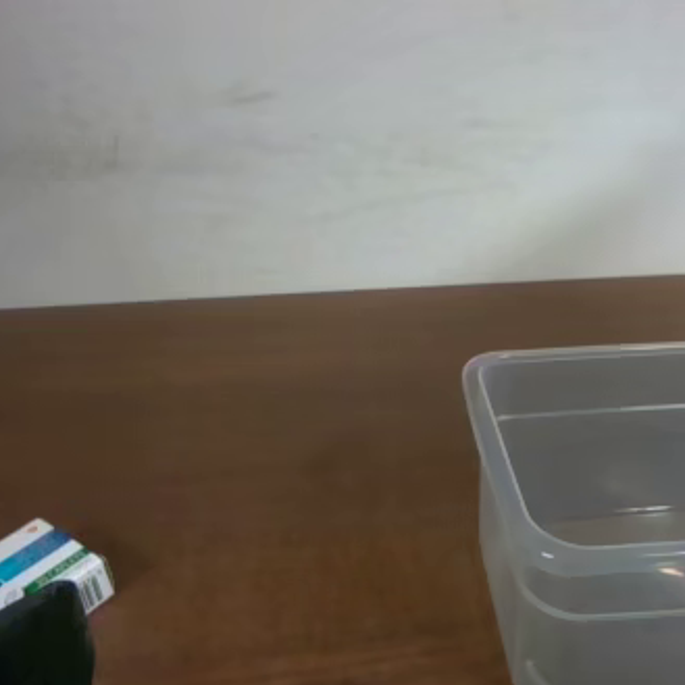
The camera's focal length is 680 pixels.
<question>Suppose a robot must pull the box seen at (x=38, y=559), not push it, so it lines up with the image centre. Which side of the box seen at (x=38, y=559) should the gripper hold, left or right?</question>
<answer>Right</answer>
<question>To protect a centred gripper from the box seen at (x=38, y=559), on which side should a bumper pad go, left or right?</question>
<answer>Left</answer>
